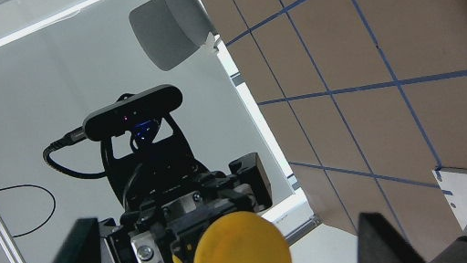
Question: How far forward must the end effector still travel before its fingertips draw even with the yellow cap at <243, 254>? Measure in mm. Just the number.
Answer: 11

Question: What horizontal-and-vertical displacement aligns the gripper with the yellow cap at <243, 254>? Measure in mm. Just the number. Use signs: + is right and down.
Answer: 8, 18

